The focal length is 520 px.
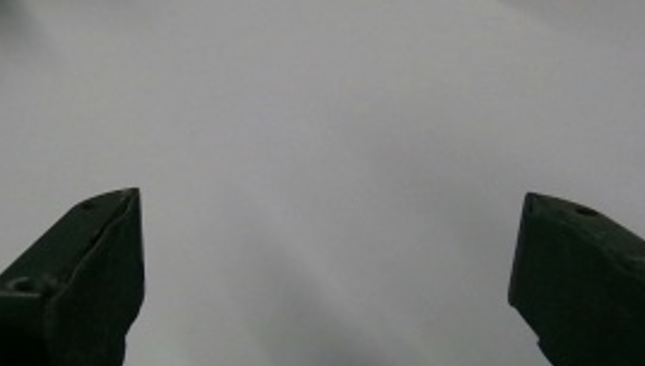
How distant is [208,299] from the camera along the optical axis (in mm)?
158

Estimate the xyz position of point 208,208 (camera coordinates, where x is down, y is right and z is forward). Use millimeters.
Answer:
(9, -40, 178)

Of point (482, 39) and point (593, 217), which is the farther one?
point (482, 39)

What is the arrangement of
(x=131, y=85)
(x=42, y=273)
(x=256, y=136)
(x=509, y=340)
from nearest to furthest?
(x=42, y=273)
(x=509, y=340)
(x=256, y=136)
(x=131, y=85)

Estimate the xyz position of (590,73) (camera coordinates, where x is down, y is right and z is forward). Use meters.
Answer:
(-0.038, 0.092, 0.189)

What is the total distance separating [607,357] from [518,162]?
0.327 ft

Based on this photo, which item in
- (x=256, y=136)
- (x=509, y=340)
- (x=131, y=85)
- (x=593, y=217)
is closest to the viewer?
(x=593, y=217)

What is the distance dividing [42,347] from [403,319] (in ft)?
0.339

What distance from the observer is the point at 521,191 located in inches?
6.50

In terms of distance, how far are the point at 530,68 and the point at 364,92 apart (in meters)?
0.059

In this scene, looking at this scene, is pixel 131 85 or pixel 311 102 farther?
pixel 131 85

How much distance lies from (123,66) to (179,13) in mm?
40

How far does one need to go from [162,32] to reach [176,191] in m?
0.097

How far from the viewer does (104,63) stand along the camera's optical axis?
235 millimetres

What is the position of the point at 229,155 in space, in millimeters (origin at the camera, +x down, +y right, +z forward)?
(-10, -34, 191)

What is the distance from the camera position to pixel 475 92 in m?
0.191

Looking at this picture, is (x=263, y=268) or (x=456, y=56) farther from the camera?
(x=456, y=56)

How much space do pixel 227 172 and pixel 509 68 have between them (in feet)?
0.357

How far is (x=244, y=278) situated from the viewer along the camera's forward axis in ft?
0.526

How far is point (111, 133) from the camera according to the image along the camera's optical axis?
8.15 inches

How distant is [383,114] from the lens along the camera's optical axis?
19.1cm

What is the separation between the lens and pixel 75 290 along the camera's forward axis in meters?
0.068

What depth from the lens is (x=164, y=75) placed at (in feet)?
0.730
